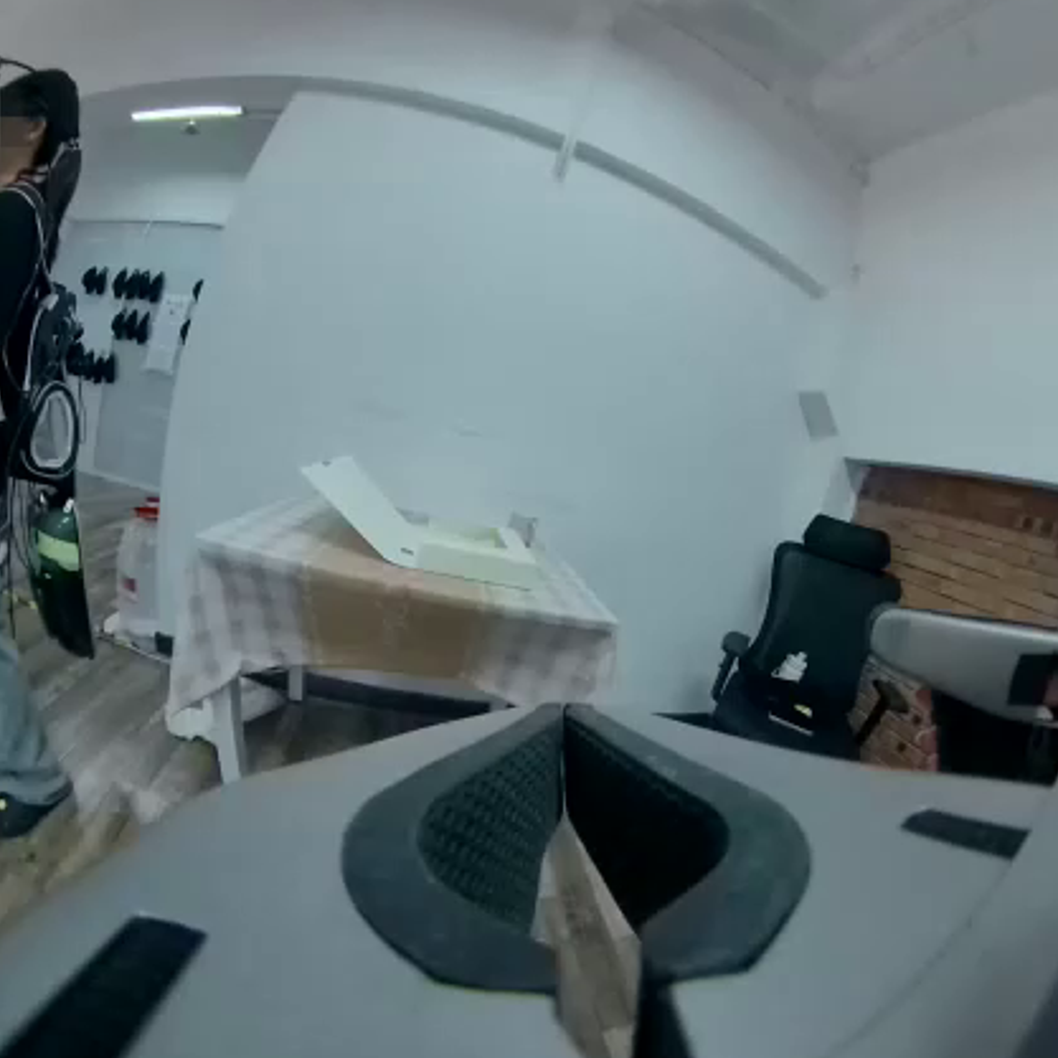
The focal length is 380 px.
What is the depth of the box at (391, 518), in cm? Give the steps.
Physical size ≈ 48.4 cm
Endpoints: (306, 479), (531, 584)
Apparent size = sqrt((531 - 306)^2 + (584 - 479)^2) = 248 px
Depth = focal length * physical size / apparent size = 380 * 48.4 / 248 = 74.2 cm
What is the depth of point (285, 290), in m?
0.95
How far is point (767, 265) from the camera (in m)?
1.33
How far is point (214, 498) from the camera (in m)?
1.02
